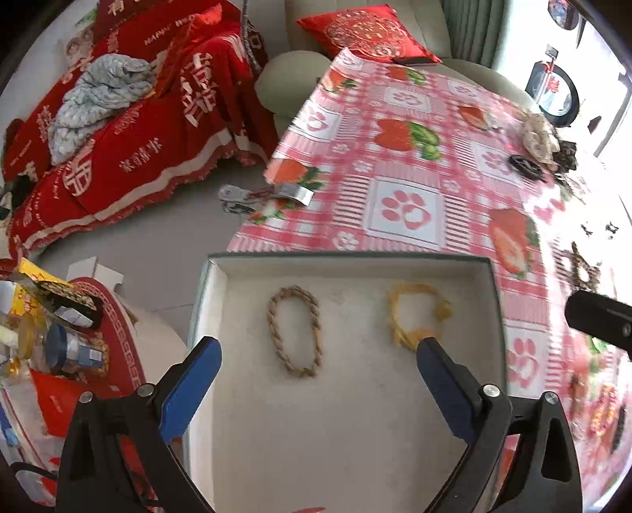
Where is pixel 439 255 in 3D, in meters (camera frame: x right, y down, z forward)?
(0.084, -0.010, 0.154)

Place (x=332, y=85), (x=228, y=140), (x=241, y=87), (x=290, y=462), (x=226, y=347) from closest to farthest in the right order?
(x=290, y=462) < (x=226, y=347) < (x=332, y=85) < (x=241, y=87) < (x=228, y=140)

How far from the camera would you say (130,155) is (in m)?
0.658

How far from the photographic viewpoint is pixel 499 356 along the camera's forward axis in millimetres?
125

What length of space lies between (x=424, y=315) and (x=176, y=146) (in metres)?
0.932

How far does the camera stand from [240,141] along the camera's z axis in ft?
2.431

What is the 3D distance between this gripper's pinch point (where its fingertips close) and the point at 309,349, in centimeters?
3.8

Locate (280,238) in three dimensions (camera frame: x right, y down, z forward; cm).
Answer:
(-3.4, -2.8, 21.1)

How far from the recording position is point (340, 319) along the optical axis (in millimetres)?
170

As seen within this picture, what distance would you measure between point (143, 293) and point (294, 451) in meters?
0.958

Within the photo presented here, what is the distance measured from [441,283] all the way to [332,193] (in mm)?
128

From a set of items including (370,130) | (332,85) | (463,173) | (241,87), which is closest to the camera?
(463,173)

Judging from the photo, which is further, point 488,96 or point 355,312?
point 488,96

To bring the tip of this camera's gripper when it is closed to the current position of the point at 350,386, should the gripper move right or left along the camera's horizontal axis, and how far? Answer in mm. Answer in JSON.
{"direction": "right", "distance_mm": 21}

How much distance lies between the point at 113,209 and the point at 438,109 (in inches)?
50.00

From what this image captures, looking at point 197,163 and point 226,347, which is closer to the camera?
point 226,347

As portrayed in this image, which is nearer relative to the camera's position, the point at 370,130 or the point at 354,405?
the point at 354,405

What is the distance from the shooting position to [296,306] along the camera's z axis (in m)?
0.175

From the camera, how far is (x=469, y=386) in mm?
66

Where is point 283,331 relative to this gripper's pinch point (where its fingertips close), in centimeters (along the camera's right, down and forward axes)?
(-2.5, 0.9, 3.8)

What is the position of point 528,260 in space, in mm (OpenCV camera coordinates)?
(213, -10, 180)

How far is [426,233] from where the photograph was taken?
19.9 centimetres

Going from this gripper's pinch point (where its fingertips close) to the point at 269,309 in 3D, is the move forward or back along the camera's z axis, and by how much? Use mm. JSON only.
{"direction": "forward", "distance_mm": 43}

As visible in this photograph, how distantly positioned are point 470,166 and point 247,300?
0.282 m

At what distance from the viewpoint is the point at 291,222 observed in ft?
0.711

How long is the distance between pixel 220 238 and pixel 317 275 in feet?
2.540

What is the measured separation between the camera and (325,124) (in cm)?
27.4
